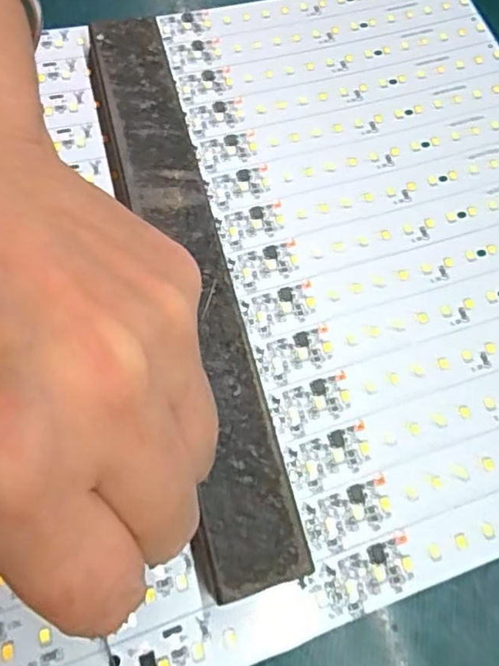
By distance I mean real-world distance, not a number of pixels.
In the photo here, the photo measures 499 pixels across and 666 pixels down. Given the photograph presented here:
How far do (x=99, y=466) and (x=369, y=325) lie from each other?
138 mm

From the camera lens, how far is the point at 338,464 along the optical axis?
0.714 ft

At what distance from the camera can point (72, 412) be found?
0.359 feet

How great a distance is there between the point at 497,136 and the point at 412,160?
43 mm

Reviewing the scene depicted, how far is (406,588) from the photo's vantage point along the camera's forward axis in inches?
8.48

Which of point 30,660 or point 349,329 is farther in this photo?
point 349,329

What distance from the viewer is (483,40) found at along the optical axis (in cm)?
25.9

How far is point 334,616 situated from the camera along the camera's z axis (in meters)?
0.210

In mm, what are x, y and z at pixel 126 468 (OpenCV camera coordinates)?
(-24, 23, 122)

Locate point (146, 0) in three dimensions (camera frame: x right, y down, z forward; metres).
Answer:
(-0.050, -0.163, 0.245)

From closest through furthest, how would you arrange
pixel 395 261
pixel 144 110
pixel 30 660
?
pixel 30 660, pixel 144 110, pixel 395 261

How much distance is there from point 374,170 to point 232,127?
0.210ft

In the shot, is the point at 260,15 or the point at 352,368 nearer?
the point at 352,368

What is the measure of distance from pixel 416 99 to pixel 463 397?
0.422 feet

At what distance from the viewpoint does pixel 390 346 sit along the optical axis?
22.9cm

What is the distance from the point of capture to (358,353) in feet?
0.742

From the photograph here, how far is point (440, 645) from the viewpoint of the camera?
216 millimetres

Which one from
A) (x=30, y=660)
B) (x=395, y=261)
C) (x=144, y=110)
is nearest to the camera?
(x=30, y=660)

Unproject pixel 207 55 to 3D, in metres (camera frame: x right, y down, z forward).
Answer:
(-0.019, -0.129, 0.239)

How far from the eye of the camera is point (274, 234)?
0.228 metres

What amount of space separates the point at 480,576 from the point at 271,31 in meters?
0.226

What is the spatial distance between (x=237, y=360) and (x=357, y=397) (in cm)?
4.9

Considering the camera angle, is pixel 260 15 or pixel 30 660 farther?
pixel 260 15
